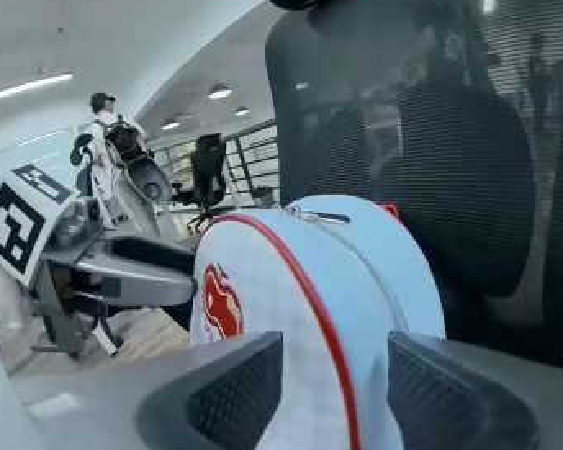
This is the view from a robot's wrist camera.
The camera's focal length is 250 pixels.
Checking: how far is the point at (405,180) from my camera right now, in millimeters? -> 248 mm
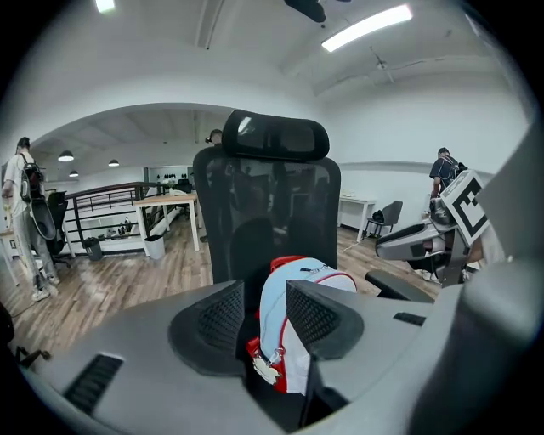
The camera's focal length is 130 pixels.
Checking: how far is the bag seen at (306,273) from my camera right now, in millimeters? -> 241 mm
